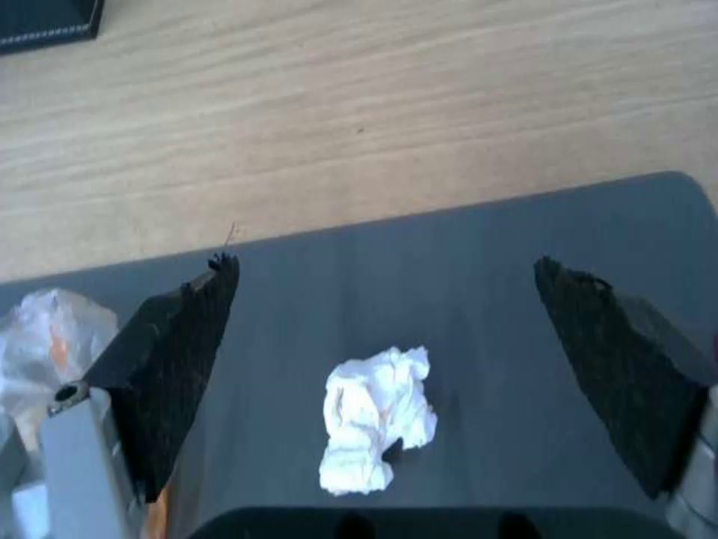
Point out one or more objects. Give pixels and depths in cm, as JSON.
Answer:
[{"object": "tissue wad", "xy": [378, 419], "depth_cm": 14.9}]

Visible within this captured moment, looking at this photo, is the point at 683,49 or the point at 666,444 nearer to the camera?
the point at 666,444

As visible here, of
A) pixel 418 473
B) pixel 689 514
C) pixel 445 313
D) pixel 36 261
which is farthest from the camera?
pixel 36 261

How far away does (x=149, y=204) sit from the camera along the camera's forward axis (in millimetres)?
224

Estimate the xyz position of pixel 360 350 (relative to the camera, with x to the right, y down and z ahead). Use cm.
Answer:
(0.1, 3.0, 18.2)

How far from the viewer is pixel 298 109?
24.2 centimetres

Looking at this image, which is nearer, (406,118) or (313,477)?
(313,477)

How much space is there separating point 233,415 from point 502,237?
0.15 meters

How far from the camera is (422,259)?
197 millimetres

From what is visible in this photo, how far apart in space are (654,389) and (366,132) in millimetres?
187

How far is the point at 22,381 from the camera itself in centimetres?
14.3

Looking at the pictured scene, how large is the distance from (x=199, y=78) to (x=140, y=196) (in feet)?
0.26

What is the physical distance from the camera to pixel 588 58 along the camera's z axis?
0.24 meters

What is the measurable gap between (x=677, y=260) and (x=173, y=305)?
237 millimetres

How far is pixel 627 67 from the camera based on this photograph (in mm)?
238

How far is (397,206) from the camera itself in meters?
0.21

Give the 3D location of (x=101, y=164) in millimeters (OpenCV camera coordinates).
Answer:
(-170, -52, 237)

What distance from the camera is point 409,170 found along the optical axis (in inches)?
8.68
